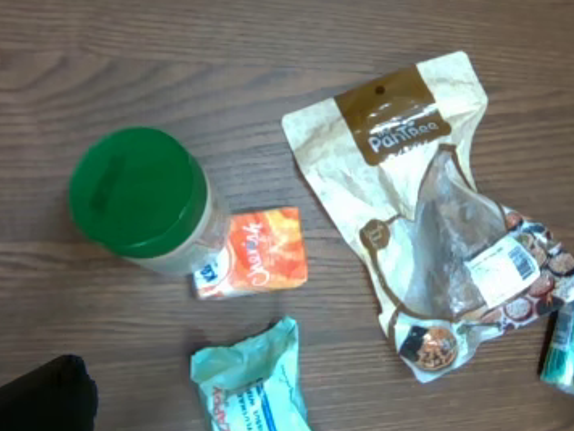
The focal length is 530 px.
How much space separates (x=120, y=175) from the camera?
27.9cm

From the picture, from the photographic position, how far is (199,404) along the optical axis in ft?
1.184

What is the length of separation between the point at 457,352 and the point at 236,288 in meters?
0.166

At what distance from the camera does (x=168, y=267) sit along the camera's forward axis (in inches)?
12.53

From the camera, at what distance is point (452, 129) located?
40.0 cm

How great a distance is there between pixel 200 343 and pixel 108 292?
68 mm

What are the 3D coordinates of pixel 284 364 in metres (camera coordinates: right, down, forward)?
(-0.001, 0.095, 0.340)

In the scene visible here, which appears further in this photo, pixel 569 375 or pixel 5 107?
pixel 569 375

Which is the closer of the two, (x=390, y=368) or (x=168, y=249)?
(x=168, y=249)

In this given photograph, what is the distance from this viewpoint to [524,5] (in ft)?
1.439

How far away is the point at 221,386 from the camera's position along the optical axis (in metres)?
0.341

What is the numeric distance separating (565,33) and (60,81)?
1.368 feet

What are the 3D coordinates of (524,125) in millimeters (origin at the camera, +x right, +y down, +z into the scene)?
(205, -78, 429)

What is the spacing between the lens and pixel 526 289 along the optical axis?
364 millimetres

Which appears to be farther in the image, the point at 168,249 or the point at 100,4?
the point at 100,4

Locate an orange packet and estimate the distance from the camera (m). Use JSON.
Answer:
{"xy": [253, 251], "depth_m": 0.348}

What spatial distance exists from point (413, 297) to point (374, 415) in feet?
0.297

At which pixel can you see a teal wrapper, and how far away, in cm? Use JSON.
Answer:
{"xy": [262, 410], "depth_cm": 33.6}

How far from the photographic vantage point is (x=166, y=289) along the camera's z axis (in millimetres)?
362

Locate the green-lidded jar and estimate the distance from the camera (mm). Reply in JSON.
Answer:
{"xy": [137, 196], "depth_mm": 276}
